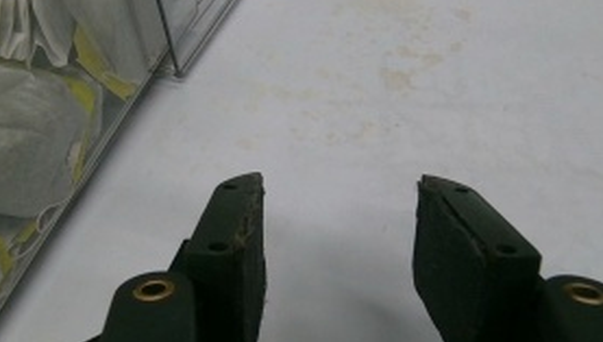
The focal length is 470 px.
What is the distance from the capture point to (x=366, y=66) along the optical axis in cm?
17.6

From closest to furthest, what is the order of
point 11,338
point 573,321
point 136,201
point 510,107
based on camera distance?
point 573,321 < point 11,338 < point 136,201 < point 510,107

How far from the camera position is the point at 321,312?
11.9 cm

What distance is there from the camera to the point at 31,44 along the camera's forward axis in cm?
11.7

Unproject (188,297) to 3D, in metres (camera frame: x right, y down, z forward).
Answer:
(-0.016, 0.018, 0.065)

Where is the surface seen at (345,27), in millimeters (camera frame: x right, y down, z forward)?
(17, -57, 191)

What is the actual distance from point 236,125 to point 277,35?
49 millimetres

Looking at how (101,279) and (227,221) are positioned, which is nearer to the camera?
(227,221)

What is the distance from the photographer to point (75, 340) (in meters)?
0.112

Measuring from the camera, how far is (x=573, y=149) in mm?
151

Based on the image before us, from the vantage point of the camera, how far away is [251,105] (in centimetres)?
16.5

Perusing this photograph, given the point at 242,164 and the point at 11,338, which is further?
the point at 242,164

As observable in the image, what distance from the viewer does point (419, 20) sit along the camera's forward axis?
19.3 cm

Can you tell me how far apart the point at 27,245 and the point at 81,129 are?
0.113 ft

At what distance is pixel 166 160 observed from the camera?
0.493 ft

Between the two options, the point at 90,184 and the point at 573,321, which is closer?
the point at 573,321

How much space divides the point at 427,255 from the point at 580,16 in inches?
6.13

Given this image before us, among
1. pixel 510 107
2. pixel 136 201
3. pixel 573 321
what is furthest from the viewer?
pixel 510 107

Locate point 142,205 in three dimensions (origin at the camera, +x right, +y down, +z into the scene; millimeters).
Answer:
(-47, 10, 140)

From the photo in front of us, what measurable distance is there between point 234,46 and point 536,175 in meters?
0.117

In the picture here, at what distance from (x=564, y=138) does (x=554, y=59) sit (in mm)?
40

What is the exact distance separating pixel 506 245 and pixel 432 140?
8.5 centimetres

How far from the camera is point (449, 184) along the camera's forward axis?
0.096 meters
